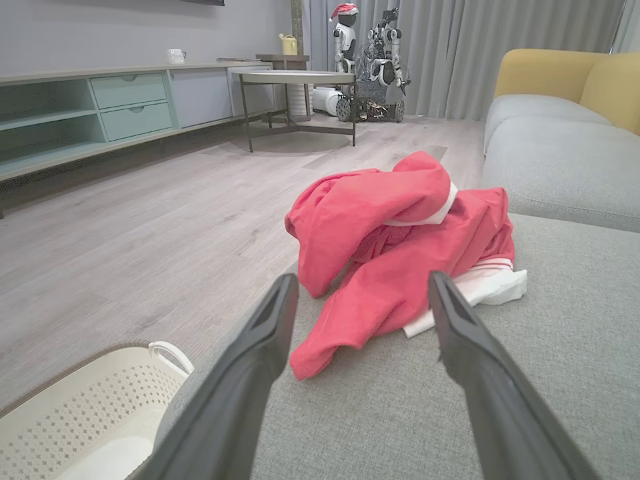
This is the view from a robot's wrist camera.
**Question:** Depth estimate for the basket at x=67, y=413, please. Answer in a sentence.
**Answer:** The camera is 0.56 meters from the basket at x=67, y=413.

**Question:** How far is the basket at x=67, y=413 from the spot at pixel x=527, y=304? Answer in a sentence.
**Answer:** It comes to 0.71 meters.

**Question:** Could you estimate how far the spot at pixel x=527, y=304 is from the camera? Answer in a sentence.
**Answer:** I'd say 0.27 meters.

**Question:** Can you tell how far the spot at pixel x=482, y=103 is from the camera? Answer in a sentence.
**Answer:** That's 3.29 meters.

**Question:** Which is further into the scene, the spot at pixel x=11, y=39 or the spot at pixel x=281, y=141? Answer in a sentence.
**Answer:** The spot at pixel x=281, y=141, it's more distant.

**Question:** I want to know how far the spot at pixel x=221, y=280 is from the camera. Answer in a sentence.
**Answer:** I'd estimate 0.99 meters.

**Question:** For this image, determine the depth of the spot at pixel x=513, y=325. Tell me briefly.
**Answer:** 0.25 meters.

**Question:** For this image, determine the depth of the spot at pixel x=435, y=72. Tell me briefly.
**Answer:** Maybe 3.38 meters.

